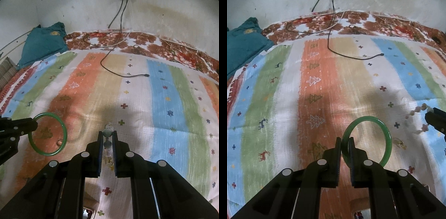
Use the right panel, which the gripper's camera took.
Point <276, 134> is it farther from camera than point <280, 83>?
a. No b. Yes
a. No
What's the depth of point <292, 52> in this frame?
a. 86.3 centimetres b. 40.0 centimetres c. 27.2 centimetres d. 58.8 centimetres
b. 40.0 centimetres
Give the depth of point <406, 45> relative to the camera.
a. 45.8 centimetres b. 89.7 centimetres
a. 45.8 centimetres
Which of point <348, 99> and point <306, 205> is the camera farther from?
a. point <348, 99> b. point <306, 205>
a. point <348, 99>
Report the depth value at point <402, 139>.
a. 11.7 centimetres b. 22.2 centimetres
b. 22.2 centimetres
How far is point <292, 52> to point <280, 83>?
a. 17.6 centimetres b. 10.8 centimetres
a. 17.6 centimetres
